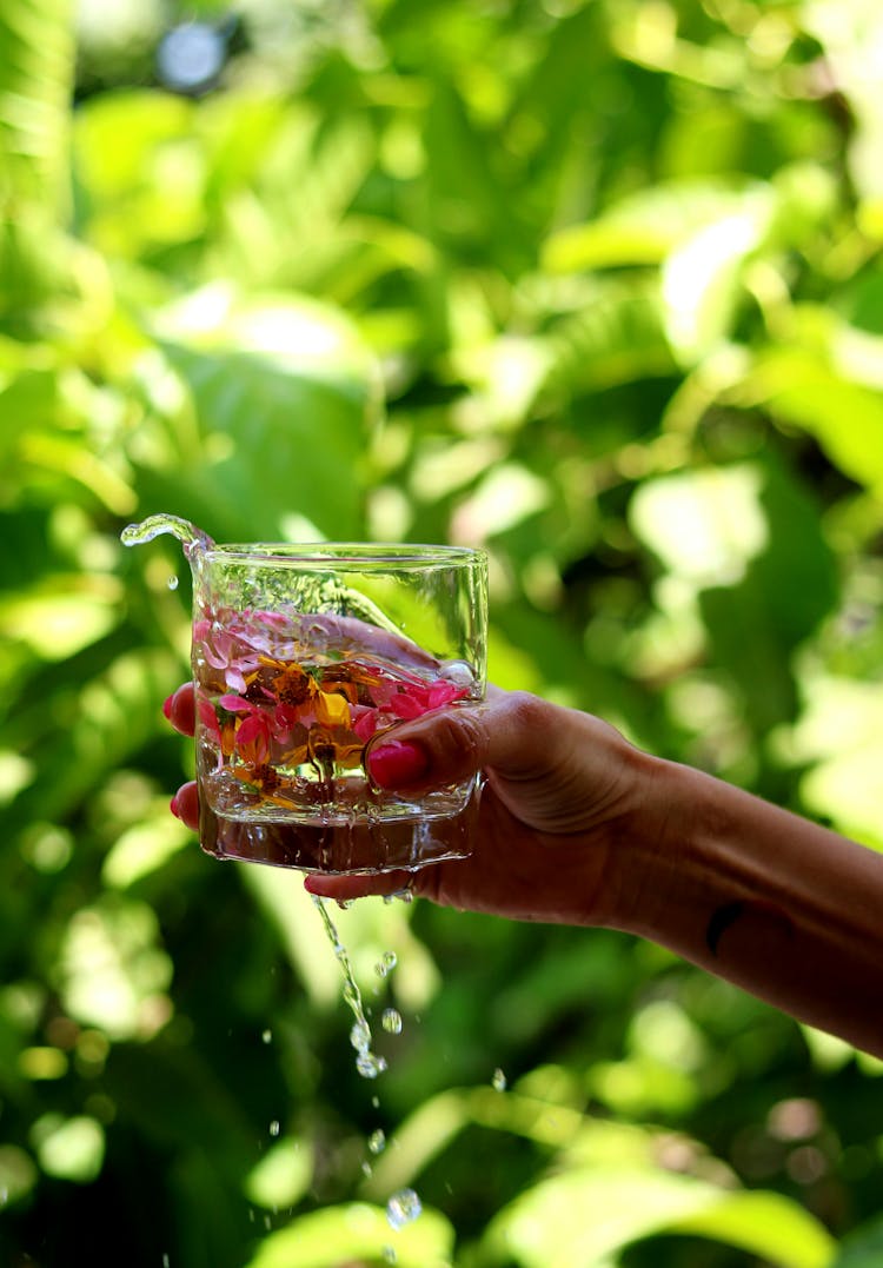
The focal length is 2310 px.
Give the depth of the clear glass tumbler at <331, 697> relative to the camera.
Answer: 0.612 metres.
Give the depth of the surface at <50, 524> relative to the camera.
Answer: 0.957 metres.
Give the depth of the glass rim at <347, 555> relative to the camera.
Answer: 0.694 metres.
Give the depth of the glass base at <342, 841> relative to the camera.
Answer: 0.628 metres.
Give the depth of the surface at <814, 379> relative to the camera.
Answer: 0.921 metres.
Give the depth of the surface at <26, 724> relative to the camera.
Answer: 0.961 metres.
